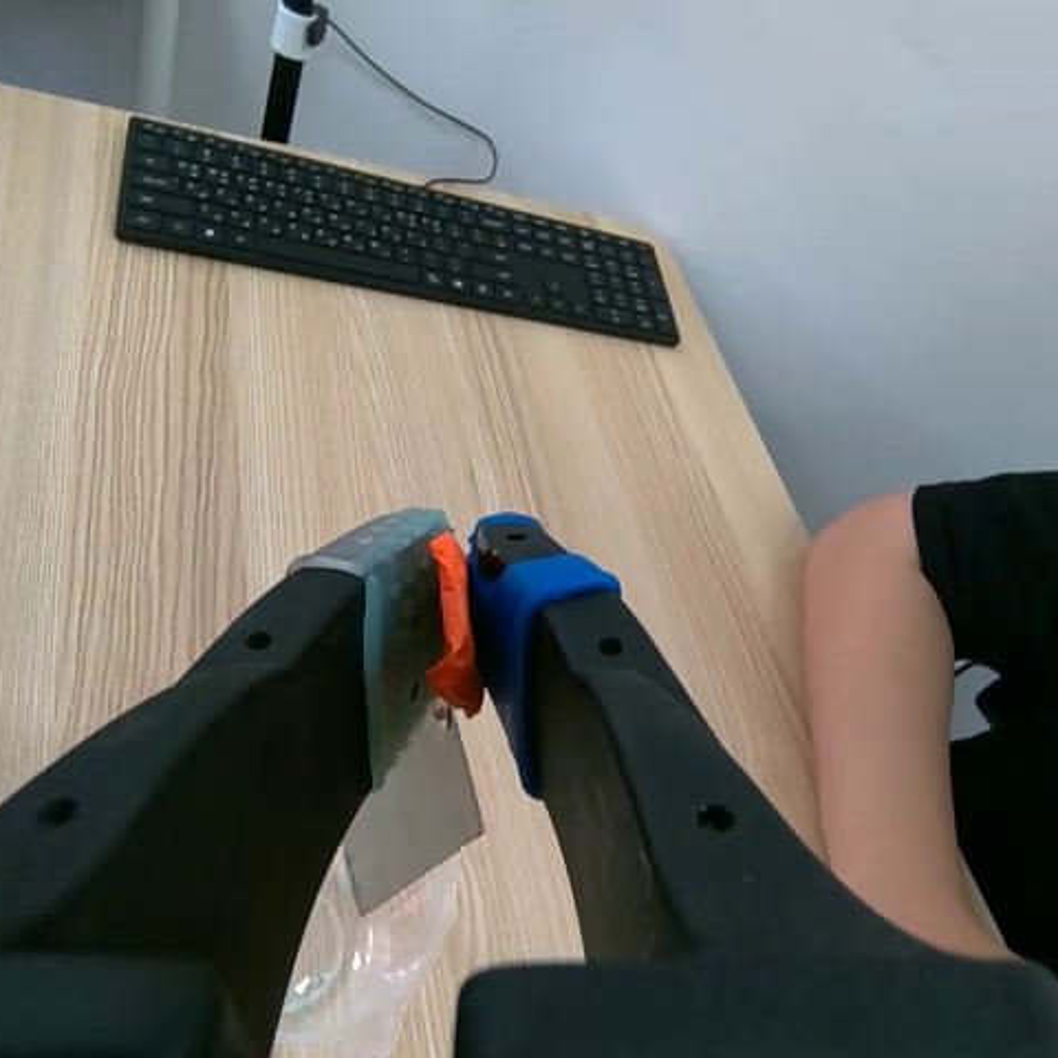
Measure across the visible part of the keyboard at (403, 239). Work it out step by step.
Physical size ≈ 40.6 cm
Endpoints: (122, 177), (666, 298)
Size in the image = √((666 − 122)² + (298 − 177)²) = 557 px
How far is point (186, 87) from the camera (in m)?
0.894
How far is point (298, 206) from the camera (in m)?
0.594
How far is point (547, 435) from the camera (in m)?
0.580
